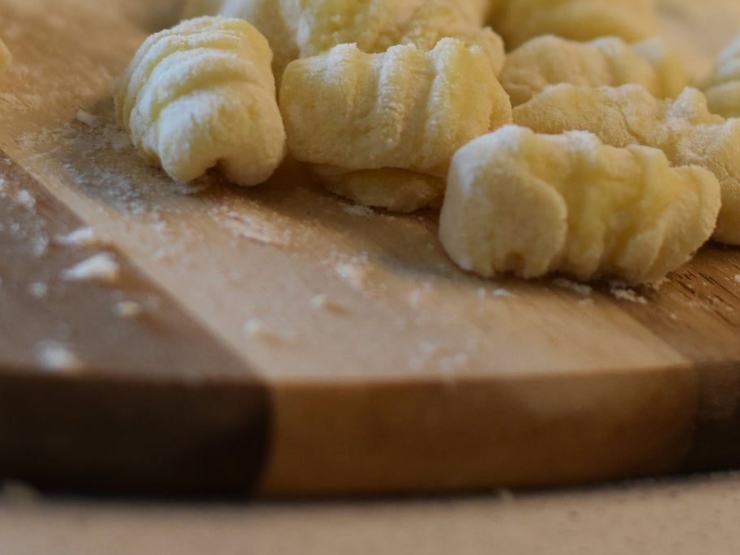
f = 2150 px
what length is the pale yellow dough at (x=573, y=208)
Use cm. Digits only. 3
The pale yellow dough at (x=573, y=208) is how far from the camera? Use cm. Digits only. 23
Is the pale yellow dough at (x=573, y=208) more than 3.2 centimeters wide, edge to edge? nope
